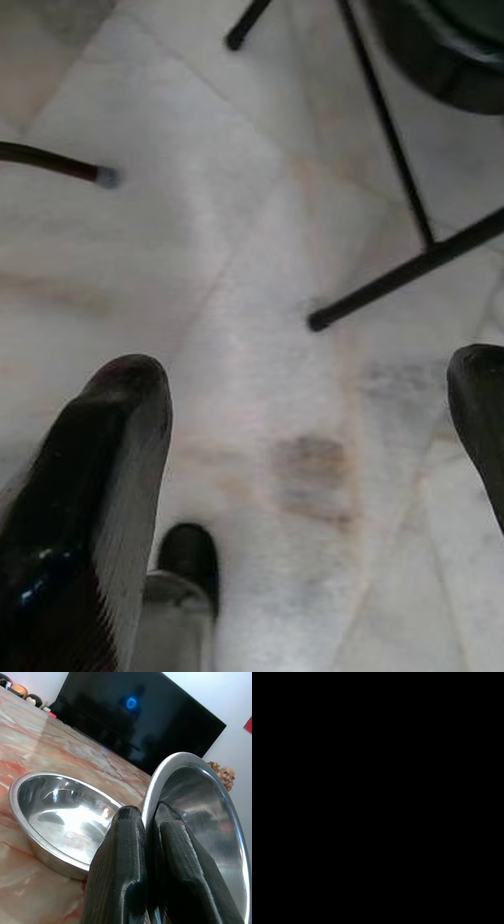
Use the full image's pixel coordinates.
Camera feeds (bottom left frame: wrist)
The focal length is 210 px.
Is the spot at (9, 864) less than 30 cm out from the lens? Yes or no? yes
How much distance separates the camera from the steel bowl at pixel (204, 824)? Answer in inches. about 6.9 in
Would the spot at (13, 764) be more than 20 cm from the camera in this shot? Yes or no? yes
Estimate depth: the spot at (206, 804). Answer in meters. about 0.170 m
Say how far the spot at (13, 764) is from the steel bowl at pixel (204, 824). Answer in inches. about 12.1 in
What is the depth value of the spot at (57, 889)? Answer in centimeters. about 18.9 cm
